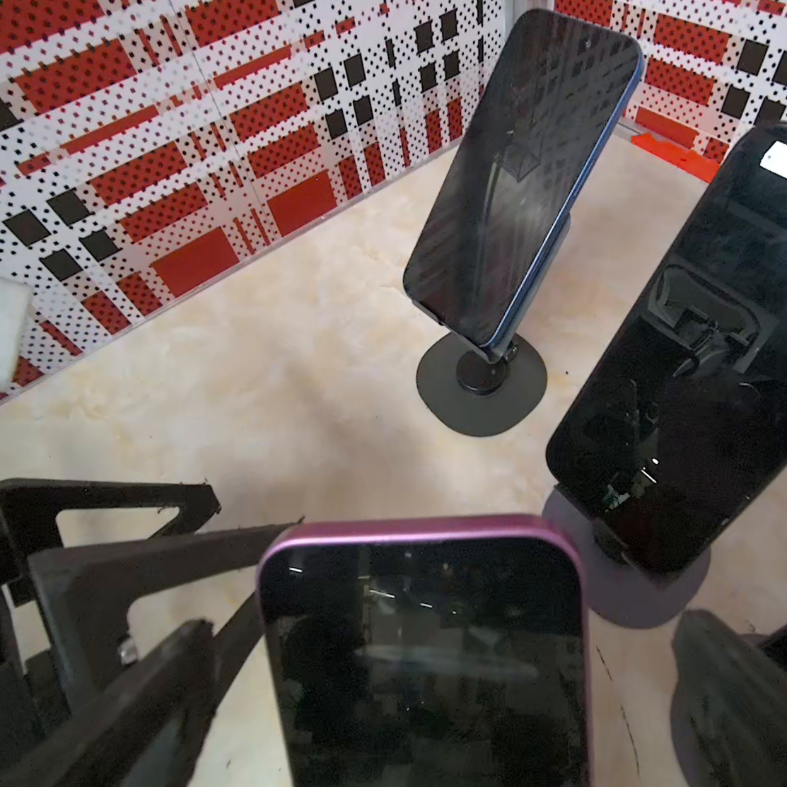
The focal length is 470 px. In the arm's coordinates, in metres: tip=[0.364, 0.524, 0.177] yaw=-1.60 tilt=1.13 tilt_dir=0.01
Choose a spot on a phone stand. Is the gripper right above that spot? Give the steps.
Phone stand: at (637, 599)
Going straight down, the gripper lands at: (442, 660)
Gap right in the picture ≈ 0.088 m
Gap up in the picture ≈ 0.049 m
Picture right, in the arm's axes = (cos(yaw), sin(yaw)) = (cos(-1.60), sin(-1.60)) = (-0.029, -1.000)
Picture up, in the arm's axes = (-sin(yaw), cos(yaw)) = (1.000, -0.029)
Move = gap right * picture right + gap up * picture up = 0.088 * (-0.029, -1.000) + 0.049 * (1.000, -0.029) = (0.046, -0.089) m
New position = tip + move = (0.364, 0.524) + (0.046, -0.089) = (0.410, 0.435) m
Length of the move = sqrt(0.046^2 + (-0.089)^2) = 0.100 m
Lined up (within 0.02 m)? 0.100 >= 0.02, so no
